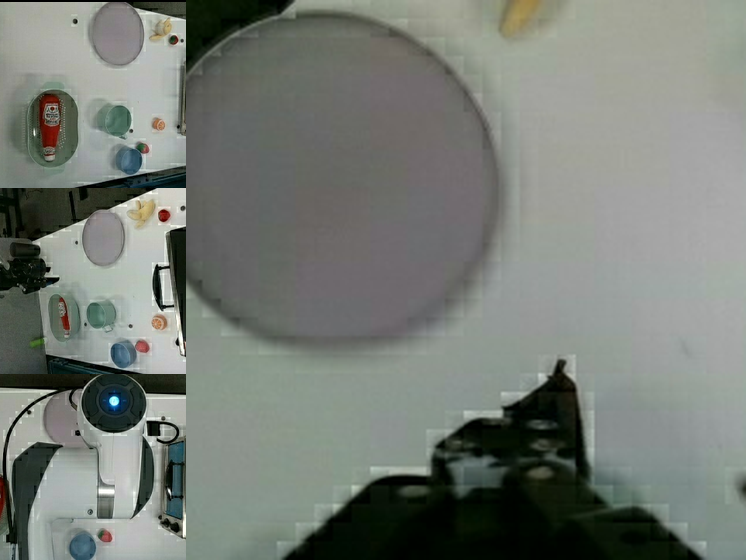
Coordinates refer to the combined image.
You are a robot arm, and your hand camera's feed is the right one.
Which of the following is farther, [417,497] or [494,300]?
[494,300]

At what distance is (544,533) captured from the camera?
0.091 metres

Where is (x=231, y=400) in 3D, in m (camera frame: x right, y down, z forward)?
(-0.160, 0.083, 0.517)

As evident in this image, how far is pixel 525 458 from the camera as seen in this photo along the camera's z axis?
116 millimetres

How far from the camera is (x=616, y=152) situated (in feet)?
1.700

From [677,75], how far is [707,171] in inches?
2.89

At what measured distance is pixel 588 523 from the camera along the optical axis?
87 millimetres

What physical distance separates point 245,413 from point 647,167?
13.07 inches

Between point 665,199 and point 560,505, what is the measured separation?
0.444 m

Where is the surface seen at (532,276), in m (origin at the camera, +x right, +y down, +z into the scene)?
(0.047, -0.002, 0.513)

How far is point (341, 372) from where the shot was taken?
20.37 inches

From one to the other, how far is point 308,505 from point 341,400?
76 mm

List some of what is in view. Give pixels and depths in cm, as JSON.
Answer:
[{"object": "table", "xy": [688, 220], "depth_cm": 51.0}]

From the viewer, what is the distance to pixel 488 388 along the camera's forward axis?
1.679ft

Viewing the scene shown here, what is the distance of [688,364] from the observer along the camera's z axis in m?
0.508

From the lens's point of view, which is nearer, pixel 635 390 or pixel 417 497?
pixel 417 497

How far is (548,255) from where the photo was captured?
514 mm
